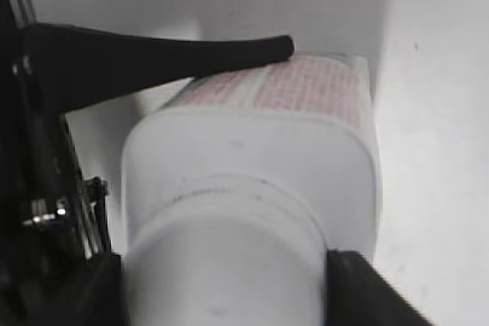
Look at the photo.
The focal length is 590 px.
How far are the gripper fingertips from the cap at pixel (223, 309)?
0.019 meters
